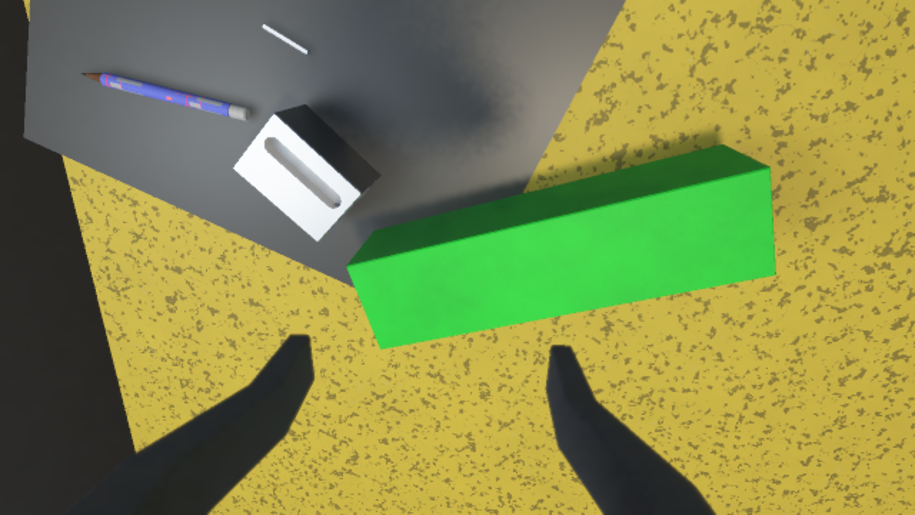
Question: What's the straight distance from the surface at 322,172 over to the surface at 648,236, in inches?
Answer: 7.9

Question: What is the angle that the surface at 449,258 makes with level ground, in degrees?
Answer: 0

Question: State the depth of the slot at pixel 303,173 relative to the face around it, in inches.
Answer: 0.4

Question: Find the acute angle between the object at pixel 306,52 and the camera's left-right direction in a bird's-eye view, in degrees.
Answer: 30

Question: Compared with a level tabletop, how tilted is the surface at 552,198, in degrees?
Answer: 90

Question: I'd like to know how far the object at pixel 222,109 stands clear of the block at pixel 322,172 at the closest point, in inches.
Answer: 0.9

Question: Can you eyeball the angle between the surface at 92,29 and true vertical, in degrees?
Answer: 90

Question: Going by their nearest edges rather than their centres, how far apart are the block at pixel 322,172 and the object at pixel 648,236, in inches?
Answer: 0.9

